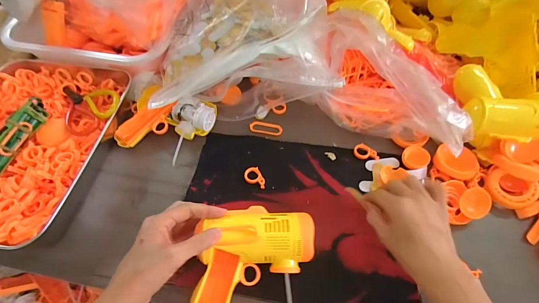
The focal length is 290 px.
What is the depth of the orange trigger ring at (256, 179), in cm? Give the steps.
Endpoints: (246, 169), (264, 189)
Real size ≈ 3.9 cm
Apparent size = √((264 − 246)² + (189 − 169)²) = 27 px
Distance = focal length × real size / apparent size = 290 × 3.9 / 27 = 41.9 cm
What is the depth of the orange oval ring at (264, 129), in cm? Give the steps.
Endpoints: (249, 125), (282, 131)
Real size ≈ 5.7 cm
Apparent size = √((282 − 249)² + (131 − 125)²) = 34 px
Distance = focal length × real size / apparent size = 290 × 5.7 / 34 = 48.6 cm
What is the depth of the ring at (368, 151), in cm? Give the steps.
Endpoints: (355, 146), (378, 159)
Real size ≈ 4.1 cm
Apparent size = √((378 − 355)² + (159 − 146)²) = 26 px
Distance = focal length × real size / apparent size = 290 × 4.1 / 26 = 45.7 cm
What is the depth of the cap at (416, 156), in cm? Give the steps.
Endpoints: (401, 157), (430, 157)
Real size ≈ 4.3 cm
Apparent size = 430 − 401 = 29 px
Distance = focal length × real size / apparent size = 290 × 4.3 / 29 = 43.0 cm
